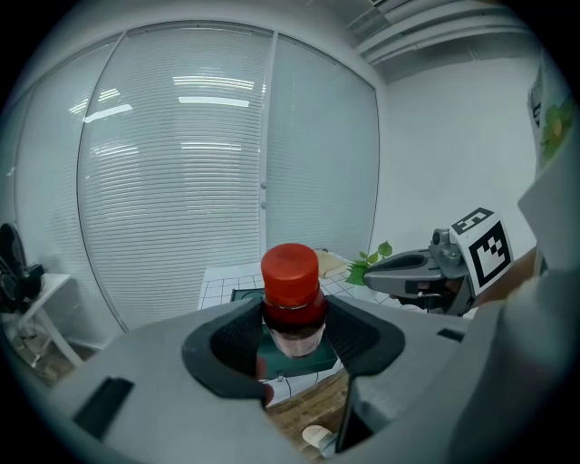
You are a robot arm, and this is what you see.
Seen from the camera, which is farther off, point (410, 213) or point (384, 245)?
point (410, 213)

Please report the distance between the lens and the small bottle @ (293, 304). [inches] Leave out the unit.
3.3

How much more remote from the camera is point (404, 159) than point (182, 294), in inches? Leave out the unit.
10.4

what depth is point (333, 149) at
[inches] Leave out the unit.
33.1

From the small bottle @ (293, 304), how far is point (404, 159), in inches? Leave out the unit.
55.4

